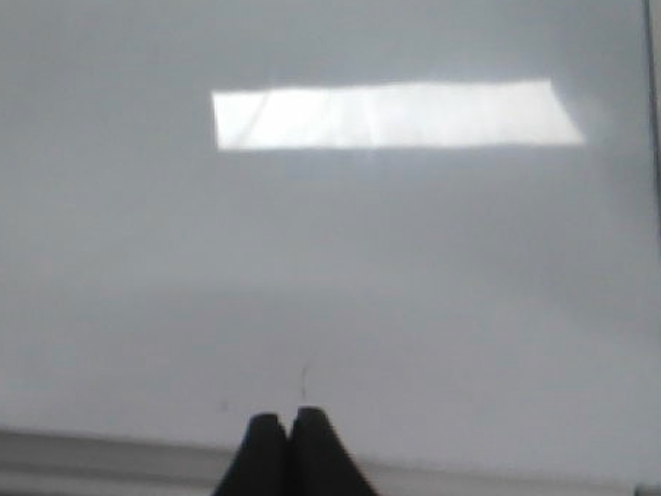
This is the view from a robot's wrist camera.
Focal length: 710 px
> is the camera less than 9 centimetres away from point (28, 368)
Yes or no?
no
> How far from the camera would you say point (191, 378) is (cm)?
19.9 centimetres
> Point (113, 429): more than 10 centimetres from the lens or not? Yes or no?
yes
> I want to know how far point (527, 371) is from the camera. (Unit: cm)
19.7 centimetres
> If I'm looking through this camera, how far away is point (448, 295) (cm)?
20.5 centimetres
